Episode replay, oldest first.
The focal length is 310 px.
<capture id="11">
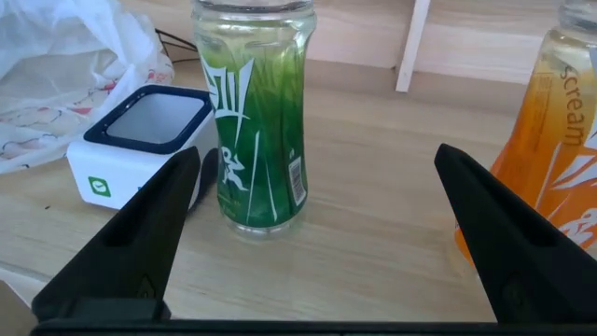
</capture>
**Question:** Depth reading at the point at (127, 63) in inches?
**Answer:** 15.2

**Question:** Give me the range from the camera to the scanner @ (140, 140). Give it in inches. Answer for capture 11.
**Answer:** 9.2

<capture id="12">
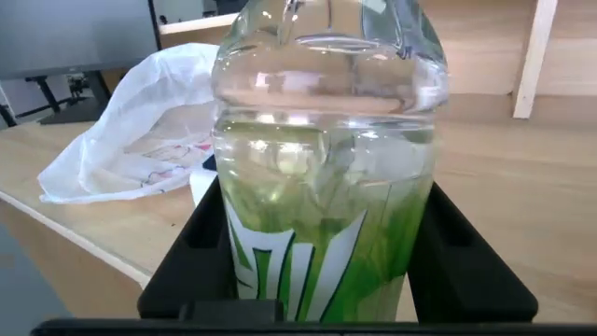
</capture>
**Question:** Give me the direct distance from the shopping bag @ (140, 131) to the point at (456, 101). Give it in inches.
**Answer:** 21.0

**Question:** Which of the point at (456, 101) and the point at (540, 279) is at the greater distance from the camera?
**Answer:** point at (456, 101)

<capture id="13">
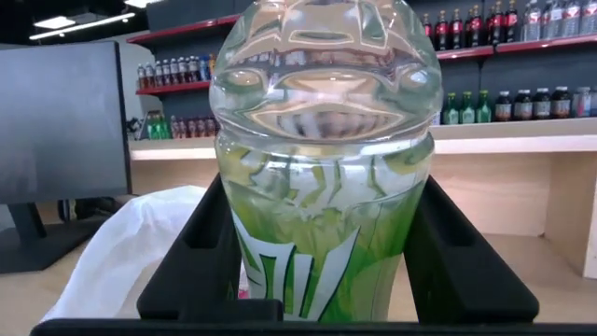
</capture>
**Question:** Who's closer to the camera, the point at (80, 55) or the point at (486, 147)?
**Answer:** point at (486, 147)

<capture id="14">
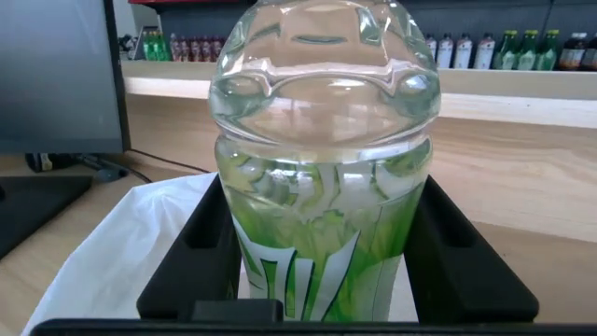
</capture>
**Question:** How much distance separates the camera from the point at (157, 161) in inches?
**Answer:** 19.8

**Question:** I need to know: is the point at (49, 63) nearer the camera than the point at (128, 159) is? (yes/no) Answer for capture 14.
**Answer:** yes

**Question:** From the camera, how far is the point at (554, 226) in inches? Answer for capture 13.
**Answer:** 17.3

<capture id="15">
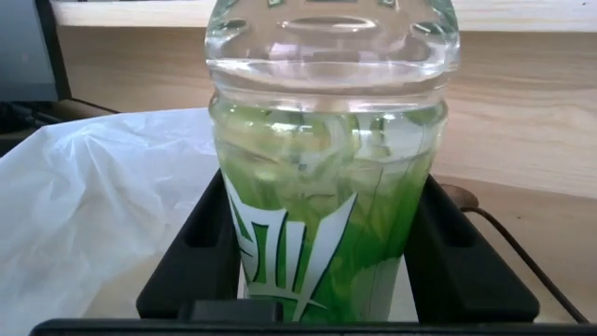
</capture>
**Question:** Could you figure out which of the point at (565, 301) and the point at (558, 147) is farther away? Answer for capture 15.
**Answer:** point at (558, 147)

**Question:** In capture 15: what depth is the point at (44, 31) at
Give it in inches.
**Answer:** 9.6

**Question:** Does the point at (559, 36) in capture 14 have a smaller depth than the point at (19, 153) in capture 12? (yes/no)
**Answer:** no

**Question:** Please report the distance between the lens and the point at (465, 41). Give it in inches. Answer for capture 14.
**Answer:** 55.2

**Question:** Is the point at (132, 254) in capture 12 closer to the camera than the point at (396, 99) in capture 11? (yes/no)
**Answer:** yes

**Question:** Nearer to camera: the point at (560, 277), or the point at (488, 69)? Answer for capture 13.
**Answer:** point at (560, 277)

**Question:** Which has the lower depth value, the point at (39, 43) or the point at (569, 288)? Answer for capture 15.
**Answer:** point at (569, 288)

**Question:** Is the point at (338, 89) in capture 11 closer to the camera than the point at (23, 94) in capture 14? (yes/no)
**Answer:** no

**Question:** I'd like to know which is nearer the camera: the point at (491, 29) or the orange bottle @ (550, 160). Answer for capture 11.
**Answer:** orange bottle @ (550, 160)

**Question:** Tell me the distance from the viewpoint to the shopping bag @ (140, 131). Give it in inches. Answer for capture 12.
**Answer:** 21.0

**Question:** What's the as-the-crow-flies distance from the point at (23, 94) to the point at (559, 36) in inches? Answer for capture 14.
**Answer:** 73.5

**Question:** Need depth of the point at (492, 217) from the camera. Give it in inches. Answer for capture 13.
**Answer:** 19.2

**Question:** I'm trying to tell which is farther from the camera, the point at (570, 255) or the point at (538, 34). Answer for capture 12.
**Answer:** point at (538, 34)

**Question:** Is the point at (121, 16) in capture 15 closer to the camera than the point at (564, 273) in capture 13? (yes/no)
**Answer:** yes

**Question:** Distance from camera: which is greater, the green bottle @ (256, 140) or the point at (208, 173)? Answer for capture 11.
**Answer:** point at (208, 173)

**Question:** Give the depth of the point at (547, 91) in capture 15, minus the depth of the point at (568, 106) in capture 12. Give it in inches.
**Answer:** -5.6

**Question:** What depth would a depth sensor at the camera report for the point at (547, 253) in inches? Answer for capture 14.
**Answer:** 12.8

